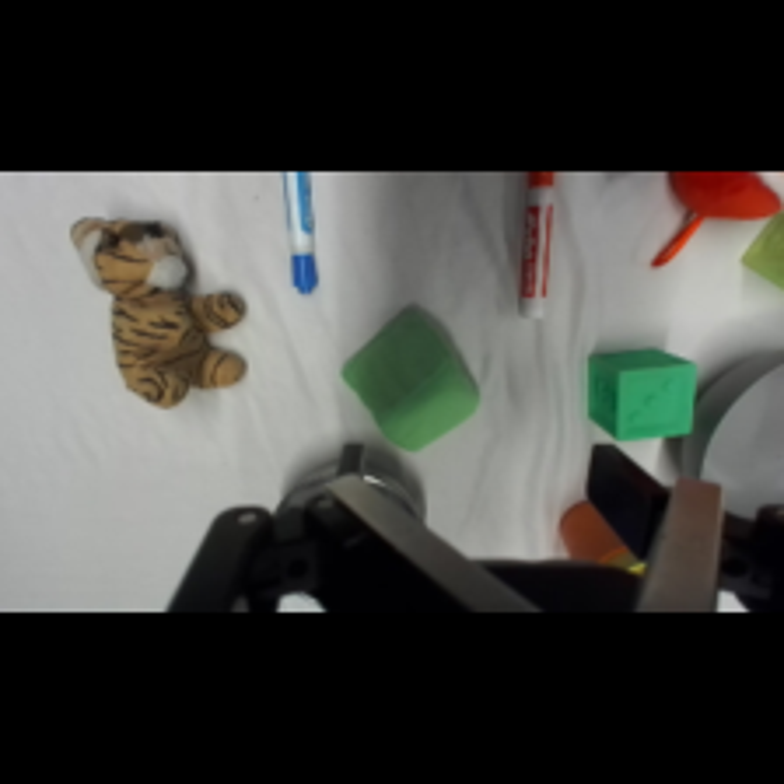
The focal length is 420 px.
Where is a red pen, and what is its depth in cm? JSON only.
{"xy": [533, 243], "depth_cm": 31.2}
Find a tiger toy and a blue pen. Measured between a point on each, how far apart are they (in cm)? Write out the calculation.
Tiger toy: pixel (159, 309), depth ≈ 30.3 cm
Blue pen: pixel (302, 232), depth ≈ 31.5 cm
Gap in the image plane ≈ 11.7 cm
Depth gap = 31.5 - 30.3 = 1.2 cm
Straight-line distance = √(gap in the image plane² + depth gap²) = √(11.7² + 1.2²) = 11.8 cm
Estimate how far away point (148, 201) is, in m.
0.320
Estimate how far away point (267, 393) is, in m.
0.365
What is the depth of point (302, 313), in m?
0.344
